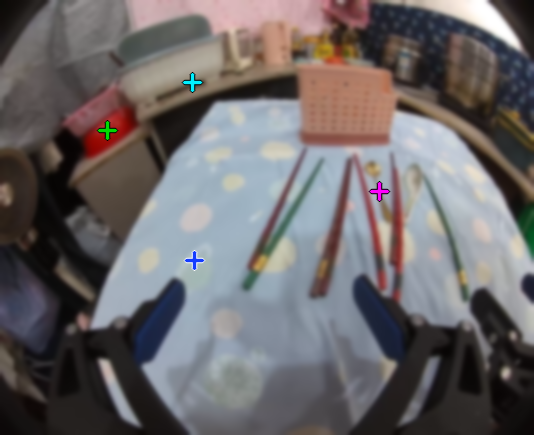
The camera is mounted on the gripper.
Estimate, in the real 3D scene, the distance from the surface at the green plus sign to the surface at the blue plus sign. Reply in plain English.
That's roughly 710 mm.
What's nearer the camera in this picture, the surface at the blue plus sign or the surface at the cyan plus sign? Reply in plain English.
Closer: the surface at the blue plus sign
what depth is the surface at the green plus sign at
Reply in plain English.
I'd say 539 mm.
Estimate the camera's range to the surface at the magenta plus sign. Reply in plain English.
The camera is 264 mm from the surface at the magenta plus sign.
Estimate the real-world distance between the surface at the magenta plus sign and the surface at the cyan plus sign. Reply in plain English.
My estimate is 713 mm.
